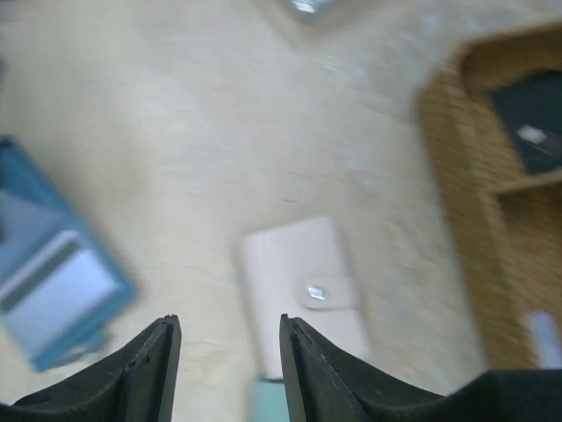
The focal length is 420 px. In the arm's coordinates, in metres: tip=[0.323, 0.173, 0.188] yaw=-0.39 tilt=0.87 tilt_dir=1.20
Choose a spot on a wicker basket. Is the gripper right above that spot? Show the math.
Wicker basket: pixel (543, 230)
Where the gripper would land: (235, 313)
Gap right in the picture ≈ 0.239 m
Gap up in the picture ≈ 0.061 m
Picture right, in the arm's axes = (cos(yaw), sin(yaw)) = (cos(-0.39), sin(-0.39)) = (0.925, -0.380)
Picture up, in the arm's axes = (-sin(yaw), cos(yaw)) = (0.380, 0.925)
Move = gap right * picture right + gap up * picture up = 0.239 * (0.925, -0.380) + 0.061 * (0.380, 0.925) = (0.244, -0.034) m
New position = tip + move = (0.323, 0.173) + (0.244, -0.034) = (0.567, 0.139) m
Length of the move = sqrt(0.244^2 + (-0.034)^2) = 0.246 m
Lined up (within 0.02 m)? 0.246 >= 0.02, so no
